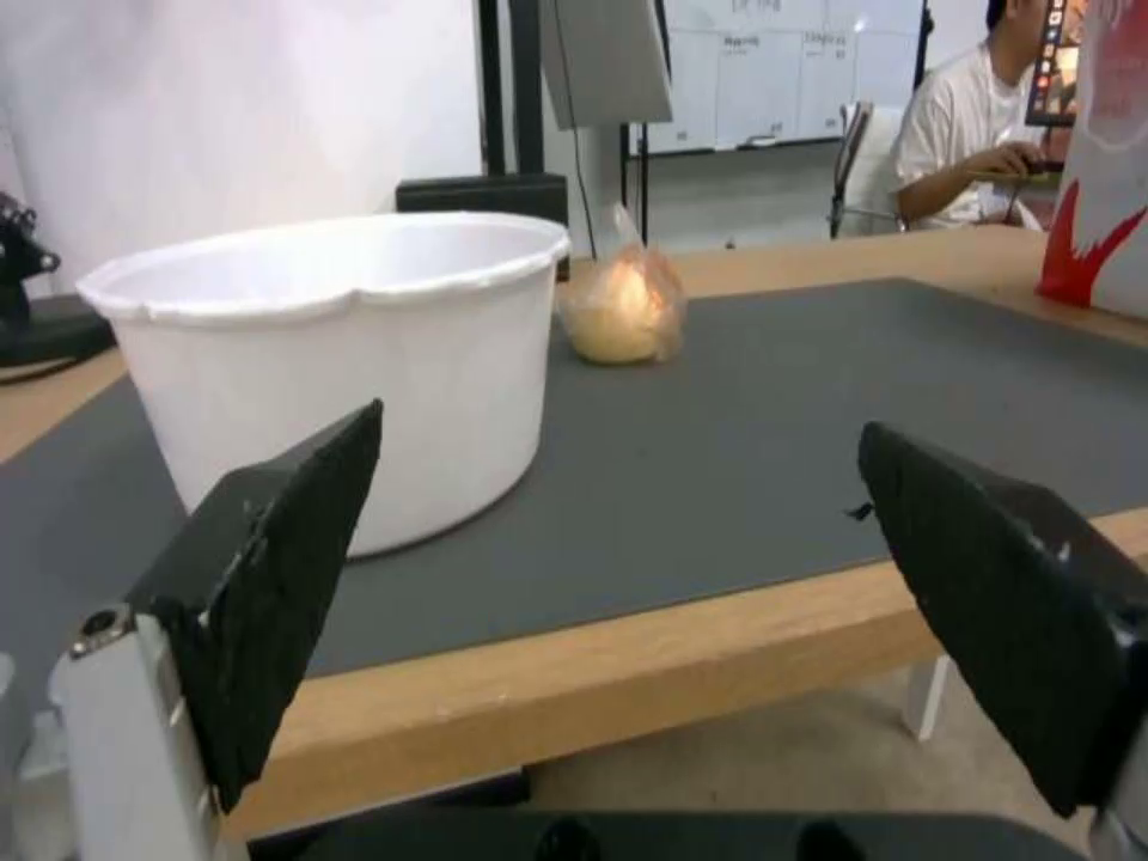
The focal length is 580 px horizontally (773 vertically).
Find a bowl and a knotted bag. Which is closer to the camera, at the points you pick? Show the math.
Bowl: at (346, 360), depth ~ 22.6 cm
Knotted bag: at (622, 313), depth ~ 43.3 cm
Depths: 22.6 < 43.3
Closer to the camera: bowl
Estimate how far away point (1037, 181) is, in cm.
163.9
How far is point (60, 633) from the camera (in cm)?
23.2
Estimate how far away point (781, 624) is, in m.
0.23
